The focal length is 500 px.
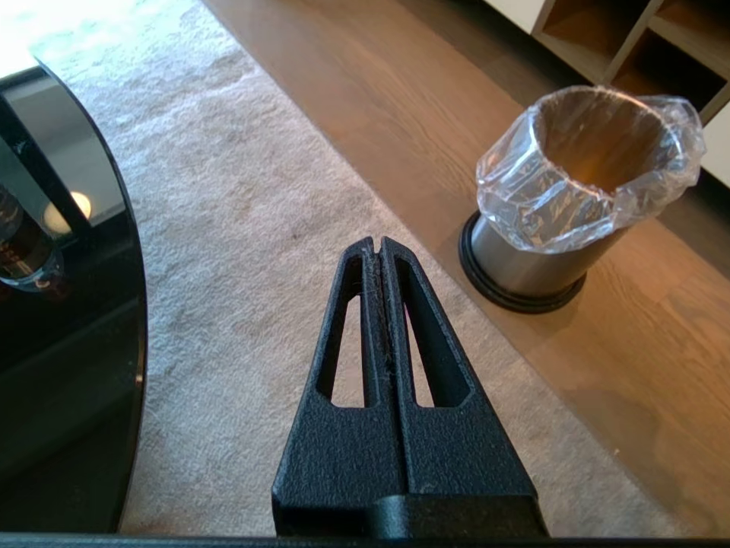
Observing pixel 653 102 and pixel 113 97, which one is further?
pixel 113 97

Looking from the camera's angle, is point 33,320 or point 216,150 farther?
point 216,150

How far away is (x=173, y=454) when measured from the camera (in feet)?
2.336

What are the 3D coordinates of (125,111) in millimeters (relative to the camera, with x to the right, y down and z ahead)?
(-503, -340, 1023)

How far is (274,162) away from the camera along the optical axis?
3.251 feet

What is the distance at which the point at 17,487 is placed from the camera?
10.96 inches

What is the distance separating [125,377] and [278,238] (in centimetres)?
60.4

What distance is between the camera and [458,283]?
898 millimetres

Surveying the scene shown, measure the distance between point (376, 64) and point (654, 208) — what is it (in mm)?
751

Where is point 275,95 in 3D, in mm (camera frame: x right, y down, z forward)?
(-195, -386, 1082)

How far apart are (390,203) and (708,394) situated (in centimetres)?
62.4

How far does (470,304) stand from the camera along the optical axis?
879 millimetres

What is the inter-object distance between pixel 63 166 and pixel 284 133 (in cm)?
67.9

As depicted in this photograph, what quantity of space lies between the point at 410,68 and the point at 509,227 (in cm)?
67.8

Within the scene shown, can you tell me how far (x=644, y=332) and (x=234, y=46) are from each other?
40.92 inches

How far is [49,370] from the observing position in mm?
311

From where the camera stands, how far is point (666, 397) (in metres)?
0.835

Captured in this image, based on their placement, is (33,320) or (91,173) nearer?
(33,320)

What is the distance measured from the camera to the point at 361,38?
1.210 meters

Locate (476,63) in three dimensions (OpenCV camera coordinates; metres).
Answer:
(0.261, -0.495, 1.203)

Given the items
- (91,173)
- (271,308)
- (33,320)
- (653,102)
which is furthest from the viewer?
(271,308)

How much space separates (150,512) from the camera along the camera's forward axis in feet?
2.207

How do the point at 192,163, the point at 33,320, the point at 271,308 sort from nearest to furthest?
the point at 33,320
the point at 271,308
the point at 192,163
